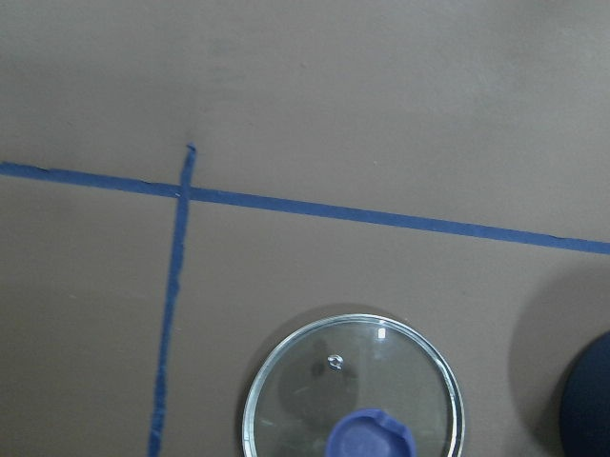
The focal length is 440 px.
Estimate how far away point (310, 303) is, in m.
0.346
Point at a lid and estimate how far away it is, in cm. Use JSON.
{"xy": [346, 364], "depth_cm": 34.7}
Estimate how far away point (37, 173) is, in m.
0.325
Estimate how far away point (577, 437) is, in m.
0.347
